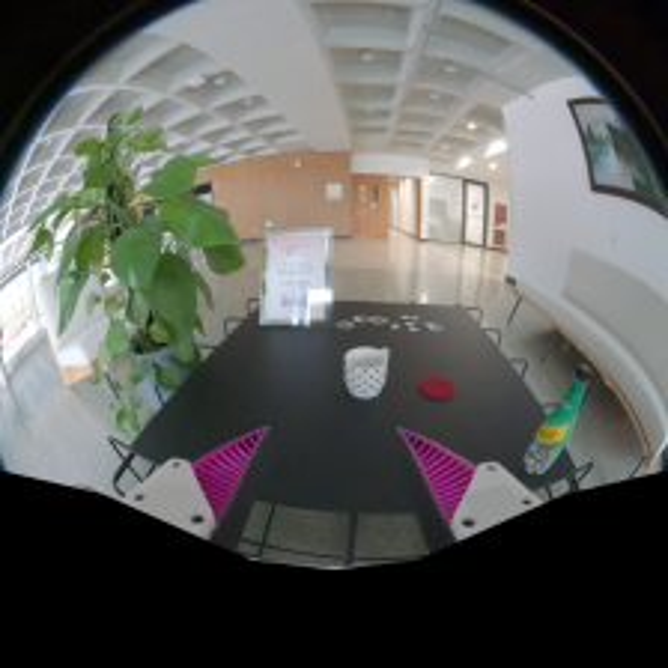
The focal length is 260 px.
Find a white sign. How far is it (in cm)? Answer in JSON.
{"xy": [296, 281], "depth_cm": 86.6}
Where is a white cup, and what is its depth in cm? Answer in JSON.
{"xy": [365, 371], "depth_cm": 50.3}
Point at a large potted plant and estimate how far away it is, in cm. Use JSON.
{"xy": [147, 237], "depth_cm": 44.4}
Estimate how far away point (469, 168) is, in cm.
521.1
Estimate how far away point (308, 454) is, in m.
0.402
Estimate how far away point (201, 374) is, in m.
0.610
